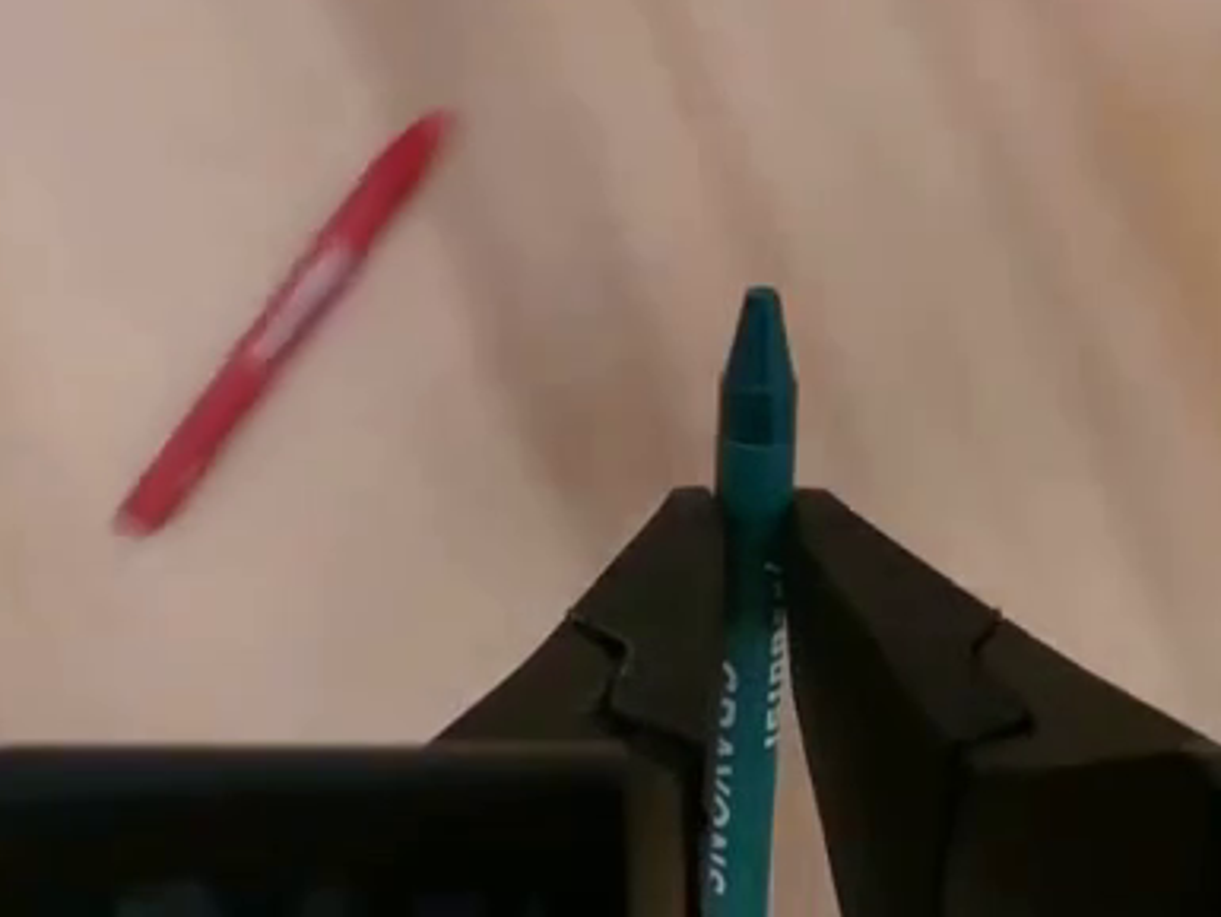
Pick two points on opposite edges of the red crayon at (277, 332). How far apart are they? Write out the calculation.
True size ≈ 9.2 cm
Edge pixels: (128, 532), (442, 113)
Apparent size = √((442 - 128)² + (532 - 113)²) = 524 px
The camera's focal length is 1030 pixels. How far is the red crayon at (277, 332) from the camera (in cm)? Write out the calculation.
Depth = focal length × true size / apparent size = 1030 × 9.2 / 524 = 18.1 cm
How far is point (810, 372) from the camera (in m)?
0.174
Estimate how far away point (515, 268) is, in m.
0.175
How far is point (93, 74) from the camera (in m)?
0.178
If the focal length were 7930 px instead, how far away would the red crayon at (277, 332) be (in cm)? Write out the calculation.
Depth = focal length × true size / apparent size = 7930 × 9.2 / 524 = 139.2 cm
